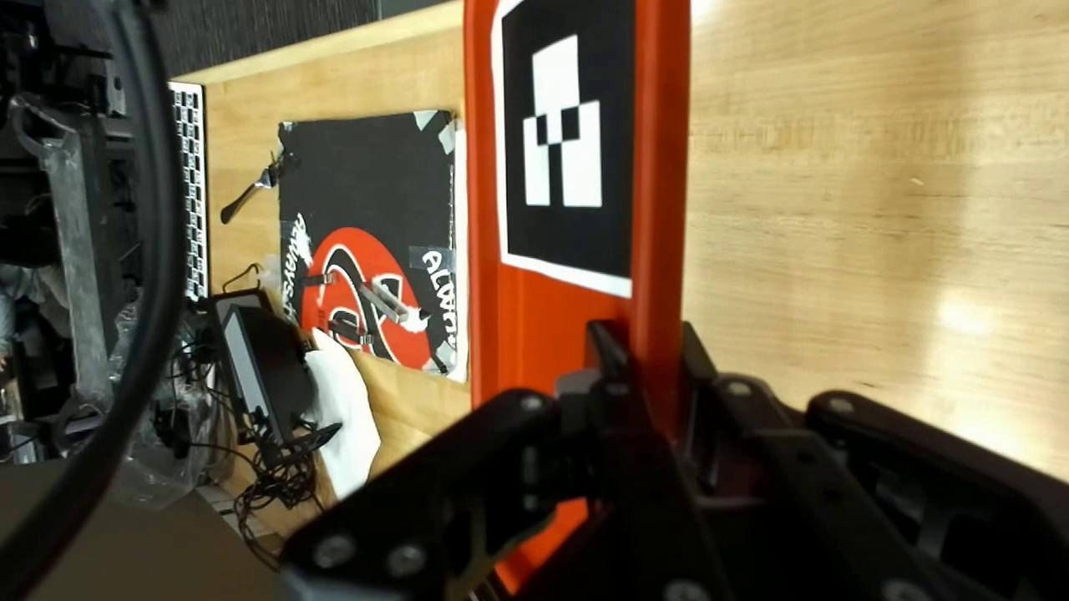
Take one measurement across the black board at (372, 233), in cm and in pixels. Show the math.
Real span ≈ 21.6 cm
Edges: (367, 117), (378, 357)
Span in pixels = sqrt((378 - 367)^2 + (357 - 117)^2) = 240 px
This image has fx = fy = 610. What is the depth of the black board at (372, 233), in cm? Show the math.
Distance = focal length * real span / span in pixels = 610 * 21.6 / 240 = 54.9 cm
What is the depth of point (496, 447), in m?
0.10
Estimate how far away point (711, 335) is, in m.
0.35
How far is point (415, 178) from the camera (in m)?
0.51
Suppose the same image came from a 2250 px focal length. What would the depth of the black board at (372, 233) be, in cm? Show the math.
Distance = focal length * real span / span in pixels = 2250 * 21.6 / 240 = 202.5 cm
